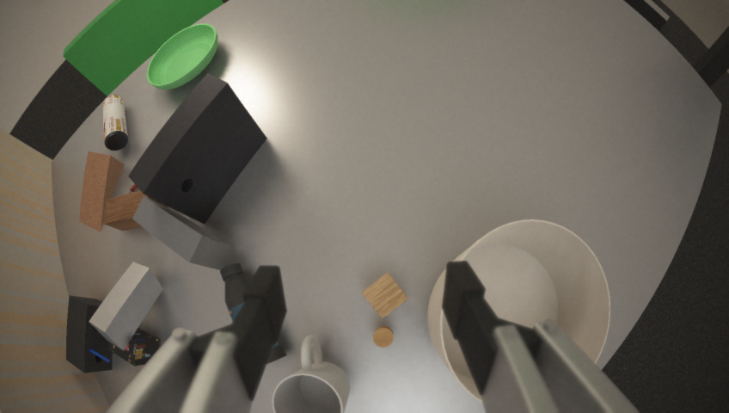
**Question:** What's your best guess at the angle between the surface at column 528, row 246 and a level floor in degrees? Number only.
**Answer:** 89

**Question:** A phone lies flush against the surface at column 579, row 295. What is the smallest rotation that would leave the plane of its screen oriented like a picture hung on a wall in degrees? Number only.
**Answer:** 1

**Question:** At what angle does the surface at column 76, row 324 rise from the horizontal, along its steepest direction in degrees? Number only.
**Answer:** 0

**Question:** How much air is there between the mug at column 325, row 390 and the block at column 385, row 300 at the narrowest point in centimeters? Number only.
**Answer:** 7.3

